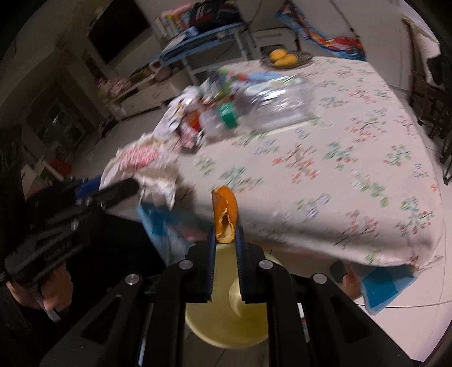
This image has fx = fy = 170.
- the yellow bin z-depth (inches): 14
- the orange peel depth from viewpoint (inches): 5
